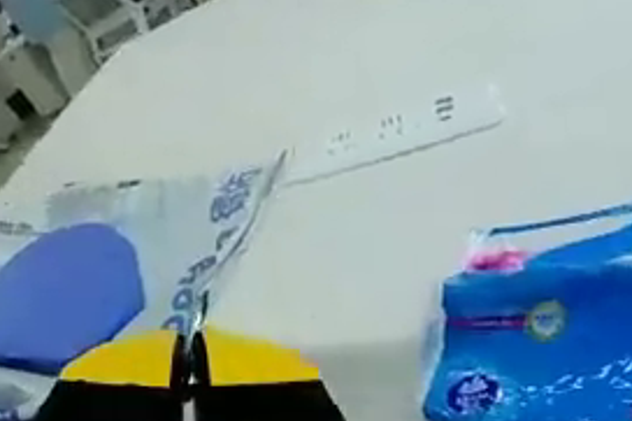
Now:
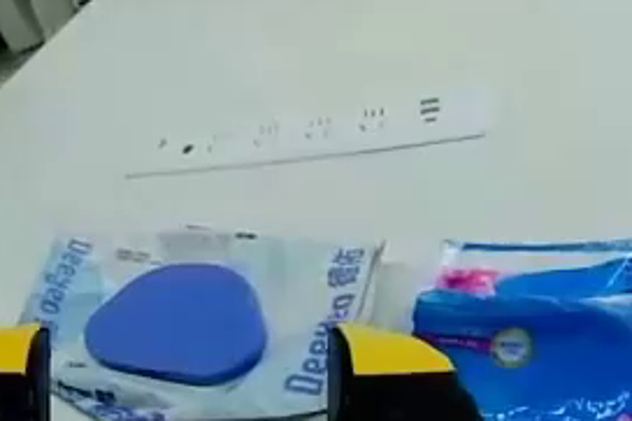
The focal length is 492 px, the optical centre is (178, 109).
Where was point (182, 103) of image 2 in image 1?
[208, 139]
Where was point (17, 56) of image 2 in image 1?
[45, 119]
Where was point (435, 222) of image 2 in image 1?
[463, 214]
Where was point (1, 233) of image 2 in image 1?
hidden
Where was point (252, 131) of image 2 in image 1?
[277, 156]
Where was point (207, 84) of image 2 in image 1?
[231, 118]
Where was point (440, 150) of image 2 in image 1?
[458, 144]
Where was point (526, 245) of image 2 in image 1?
[554, 220]
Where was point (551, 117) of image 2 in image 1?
[563, 93]
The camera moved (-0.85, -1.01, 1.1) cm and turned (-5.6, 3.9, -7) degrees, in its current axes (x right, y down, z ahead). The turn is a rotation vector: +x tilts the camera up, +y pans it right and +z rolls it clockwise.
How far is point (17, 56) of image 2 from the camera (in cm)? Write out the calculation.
In image 1: (45, 119)
Lens distortion: too large to triangulate
Estimated depth ≈ 422.4 cm
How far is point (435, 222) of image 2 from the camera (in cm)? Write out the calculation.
In image 1: (463, 214)
Lens distortion: too large to triangulate
Estimated depth ≈ 23.6 cm
